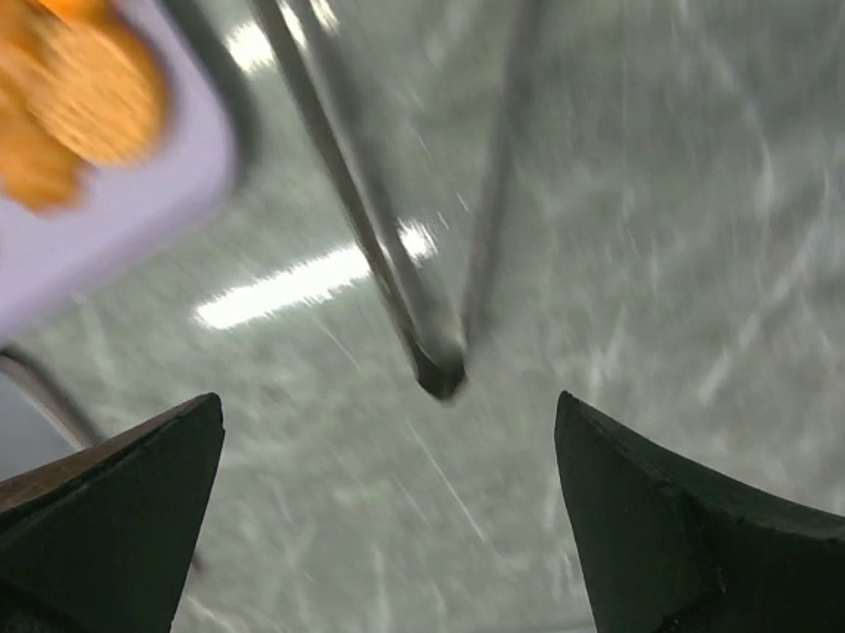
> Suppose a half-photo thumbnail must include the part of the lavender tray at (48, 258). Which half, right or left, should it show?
Left.
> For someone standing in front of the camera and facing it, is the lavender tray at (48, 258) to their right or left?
Right.
